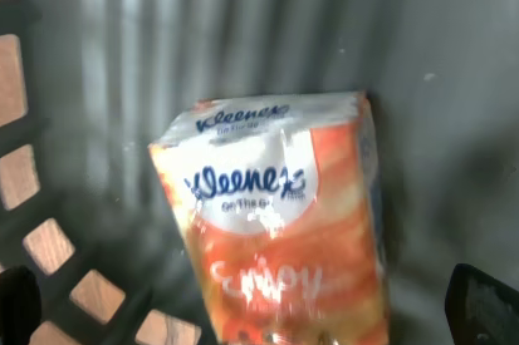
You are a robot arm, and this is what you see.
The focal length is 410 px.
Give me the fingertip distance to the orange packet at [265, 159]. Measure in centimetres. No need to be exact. 3 centimetres.
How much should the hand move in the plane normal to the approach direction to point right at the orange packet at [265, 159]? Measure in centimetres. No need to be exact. 1 centimetre right, 3 centimetres up.
